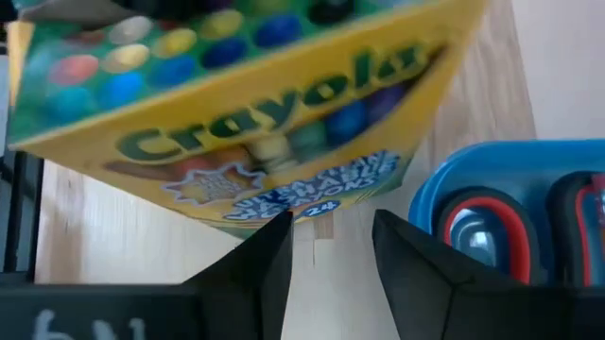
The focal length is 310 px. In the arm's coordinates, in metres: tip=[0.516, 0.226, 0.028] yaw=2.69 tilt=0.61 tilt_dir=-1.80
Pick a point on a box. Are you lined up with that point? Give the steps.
Box: pixel (256, 105)
Spot straight below the gripper: (337, 229)
Gap right in the picture ≈ -0.007 m
Gap up in the picture ≈ 0.014 m
Picture right, in the arm's axes = (cos(yaw), sin(yaw)) = (cos(2.69), sin(2.69)) = (-0.900, 0.436)
Picture up, in the arm's axes = (-sin(yaw), cos(yaw)) = (-0.436, -0.900)
Move = gap right × picture right + gap up × picture up = -0.007 × (-0.900, 0.436) + 0.014 × (-0.436, -0.900) = (0.000, -0.016) m
Goal = tip + move = (0.516, 0.226) + (0.000, -0.016) = (0.516, 0.210) m
Length of the move = √(0.000² + (-0.016)²) = 0.016 m
Lined up (within 0.02 m)? 0.016 < 0.02, so yes
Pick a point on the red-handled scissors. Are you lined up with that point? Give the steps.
Red-handled scissors: pixel (487, 231)
Spot straight below the gripper: (337, 229)
Gap right in the picture ≈ 0.062 m
Gap up in the picture ≈ -0.001 m
Picture right, in the arm's axes = (cos(yaw), sin(yaw)) = (cos(2.69), sin(2.69)) = (-0.900, 0.436)
Picture up, in the arm's axes = (-sin(yaw), cos(yaw)) = (-0.436, -0.900)
Move = gap right × picture right + gap up × picture up = 0.062 × (-0.900, 0.436) + (-0.001) × (-0.436, -0.900) = (-0.055, 0.028) m
Goal = tip + move = (0.516, 0.226) + (-0.055, 0.028) = (0.461, 0.254) m
Length of the move = √((-0.055)² + 0.028²) = 0.062 m
Lined up (within 0.02 m)? 0.062 ≥ 0.02, so no
